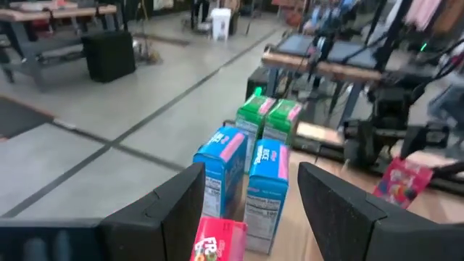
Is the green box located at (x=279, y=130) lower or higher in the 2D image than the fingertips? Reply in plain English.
In the 2D image, the green box located at (x=279, y=130) appears higher than the fingertips.
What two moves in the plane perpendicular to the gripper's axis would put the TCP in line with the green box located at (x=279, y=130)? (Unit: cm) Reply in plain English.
To line the gripper up with the green box located at (x=279, y=130) in its own frame, it should move 5.7 centimetres to the right and 6.0 centimetres down.
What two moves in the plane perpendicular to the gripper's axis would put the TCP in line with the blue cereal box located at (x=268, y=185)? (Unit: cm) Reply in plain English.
Aligning the claw with the blue cereal box located at (x=268, y=185) in the tool frame takes 2.4 centimetres to the right and 7.4 centimetres down.
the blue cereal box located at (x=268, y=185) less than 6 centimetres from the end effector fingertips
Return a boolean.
False
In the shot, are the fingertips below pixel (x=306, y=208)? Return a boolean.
False.
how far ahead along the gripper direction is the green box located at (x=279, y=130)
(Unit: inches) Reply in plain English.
The along-axis distance from the fingertips to the green box located at (x=279, y=130) works out to 9.0 inches.
